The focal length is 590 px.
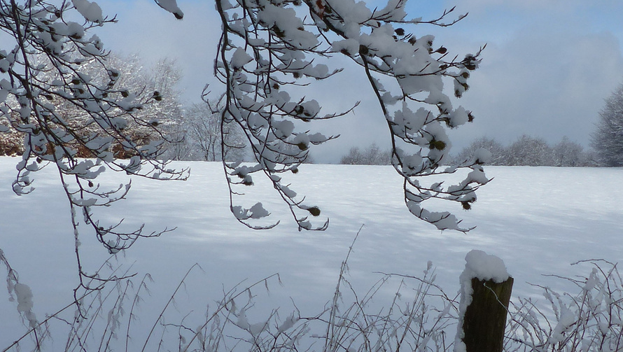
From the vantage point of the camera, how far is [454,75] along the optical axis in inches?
71.6

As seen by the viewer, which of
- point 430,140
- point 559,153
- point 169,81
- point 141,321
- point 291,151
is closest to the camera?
point 430,140

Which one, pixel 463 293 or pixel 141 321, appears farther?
pixel 141 321

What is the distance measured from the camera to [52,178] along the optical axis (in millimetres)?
11552

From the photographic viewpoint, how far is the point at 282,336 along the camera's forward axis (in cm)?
391

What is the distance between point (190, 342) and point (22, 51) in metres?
1.44

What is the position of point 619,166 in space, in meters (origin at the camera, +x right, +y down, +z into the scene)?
(14.99, -0.49, 27.28)

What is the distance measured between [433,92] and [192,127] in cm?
3347

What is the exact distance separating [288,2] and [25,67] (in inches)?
60.5

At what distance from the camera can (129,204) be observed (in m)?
9.04

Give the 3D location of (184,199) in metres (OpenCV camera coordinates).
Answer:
(-1.94, 0.34, 9.60)

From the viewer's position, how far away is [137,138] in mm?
4425

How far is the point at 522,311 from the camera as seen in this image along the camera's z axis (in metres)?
2.75

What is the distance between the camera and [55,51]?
301 cm

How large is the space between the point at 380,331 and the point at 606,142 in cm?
2926

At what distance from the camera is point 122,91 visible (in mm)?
2878

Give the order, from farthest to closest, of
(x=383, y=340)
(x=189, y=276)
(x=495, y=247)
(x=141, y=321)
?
(x=495, y=247), (x=189, y=276), (x=141, y=321), (x=383, y=340)

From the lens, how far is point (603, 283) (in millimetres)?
3003

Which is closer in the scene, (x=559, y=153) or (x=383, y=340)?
(x=383, y=340)

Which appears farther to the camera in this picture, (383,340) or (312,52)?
(383,340)

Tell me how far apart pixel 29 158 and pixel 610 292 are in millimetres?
2803

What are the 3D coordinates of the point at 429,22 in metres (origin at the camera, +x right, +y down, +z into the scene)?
(0.39, -0.51, 1.88)

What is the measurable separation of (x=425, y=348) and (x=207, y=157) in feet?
101
